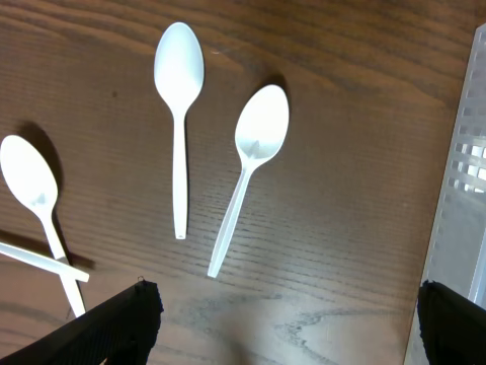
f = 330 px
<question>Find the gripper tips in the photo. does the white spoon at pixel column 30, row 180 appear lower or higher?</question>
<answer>Higher</answer>
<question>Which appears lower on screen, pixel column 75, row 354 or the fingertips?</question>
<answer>Pixel column 75, row 354</answer>
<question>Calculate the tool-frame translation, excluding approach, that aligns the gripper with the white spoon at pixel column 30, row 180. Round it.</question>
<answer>Left: 20 cm, then down: 4 cm</answer>
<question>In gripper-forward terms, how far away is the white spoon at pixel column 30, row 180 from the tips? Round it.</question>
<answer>Approximately 16 cm</answer>
